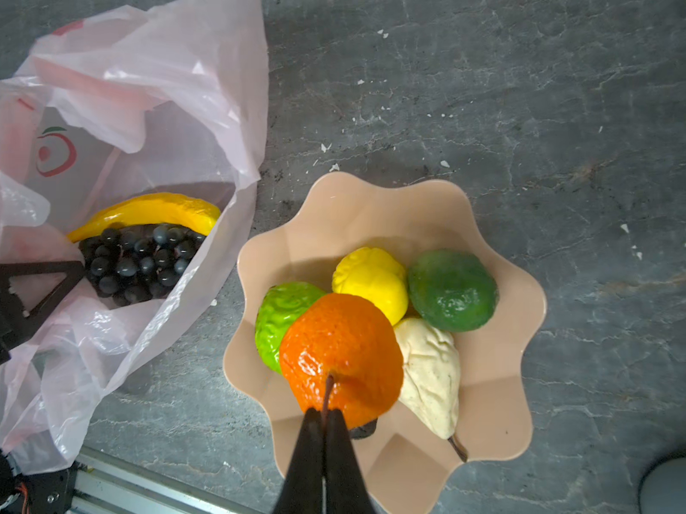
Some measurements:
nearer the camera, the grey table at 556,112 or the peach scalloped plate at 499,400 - The peach scalloped plate.
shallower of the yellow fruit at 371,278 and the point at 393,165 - The yellow fruit at 371,278.
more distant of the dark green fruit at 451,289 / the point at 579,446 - The point at 579,446.
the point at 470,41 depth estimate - 30.0 cm.
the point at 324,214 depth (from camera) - 26.3 cm.
